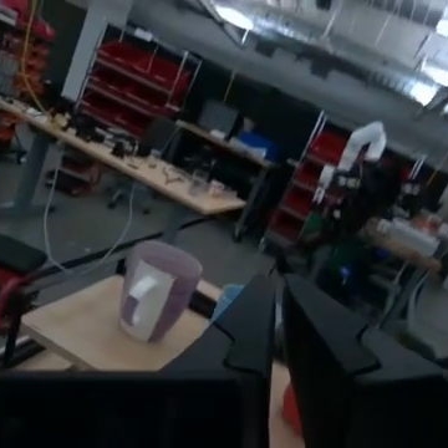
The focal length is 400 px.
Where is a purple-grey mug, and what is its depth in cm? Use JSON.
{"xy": [154, 289], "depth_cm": 44.9}
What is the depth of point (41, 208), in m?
3.724
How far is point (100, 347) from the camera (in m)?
0.437
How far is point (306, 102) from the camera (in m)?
4.598
